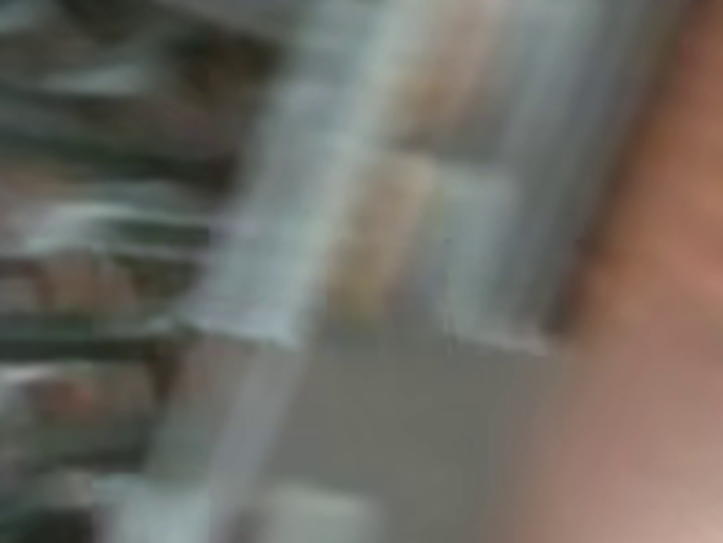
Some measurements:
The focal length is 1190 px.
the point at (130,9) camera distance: 14.0 inches
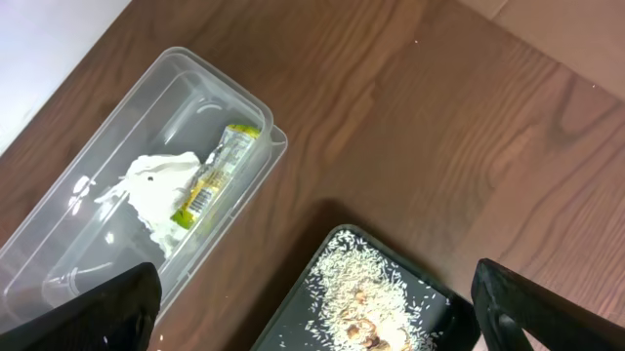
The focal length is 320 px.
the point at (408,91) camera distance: 15.8 inches
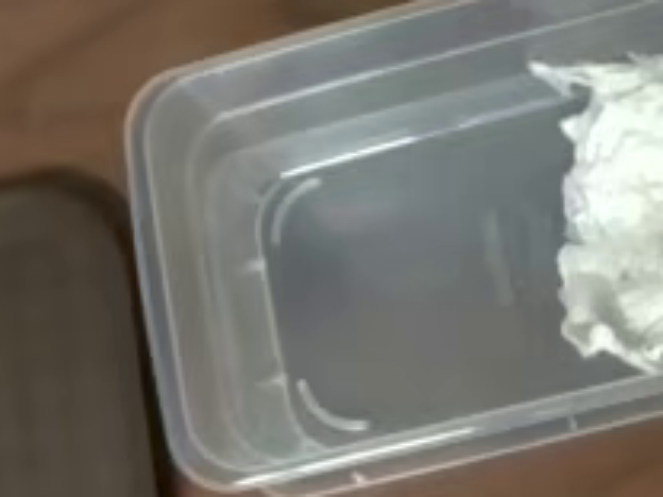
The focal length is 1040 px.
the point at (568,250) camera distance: 15.0 inches
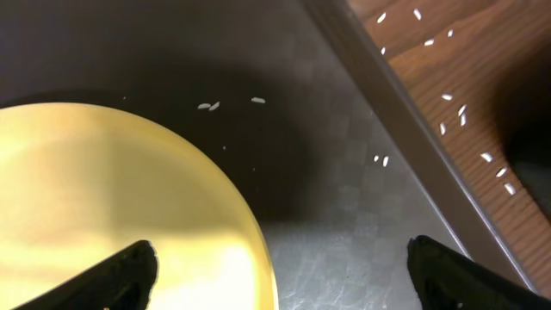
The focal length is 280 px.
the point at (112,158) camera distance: 5.6 inches
